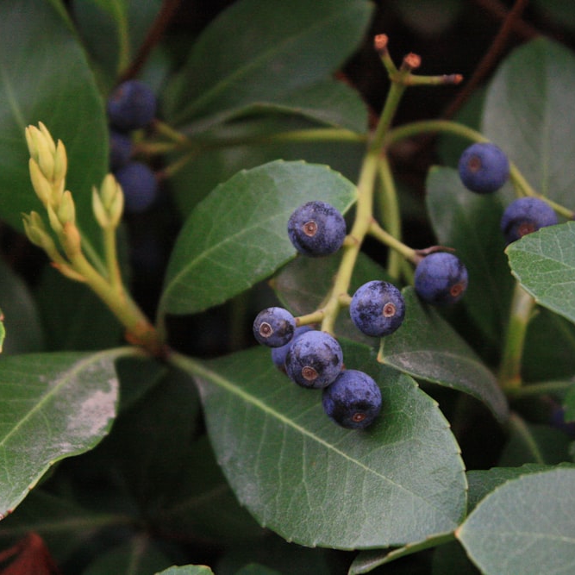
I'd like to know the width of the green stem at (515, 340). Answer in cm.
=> 0.4 cm
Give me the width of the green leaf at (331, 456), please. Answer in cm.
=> 3.3 cm
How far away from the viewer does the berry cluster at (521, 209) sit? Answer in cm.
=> 21.8 cm
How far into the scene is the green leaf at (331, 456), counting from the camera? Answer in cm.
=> 19.5 cm
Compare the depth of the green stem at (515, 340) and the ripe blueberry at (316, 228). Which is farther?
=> the green stem
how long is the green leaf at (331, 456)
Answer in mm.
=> 53 mm
